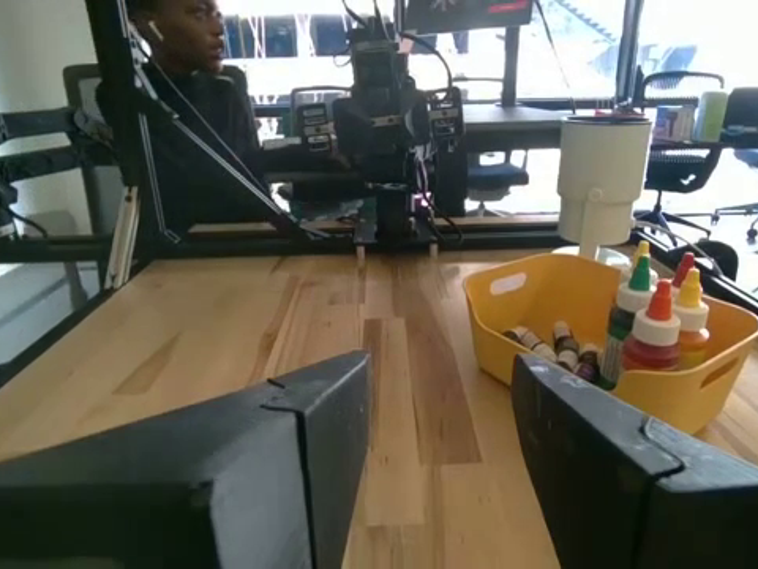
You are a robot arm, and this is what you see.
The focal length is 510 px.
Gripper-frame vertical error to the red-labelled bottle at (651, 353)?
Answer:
9.9 centimeters down
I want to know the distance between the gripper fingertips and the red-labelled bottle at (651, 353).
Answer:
26.5 centimeters
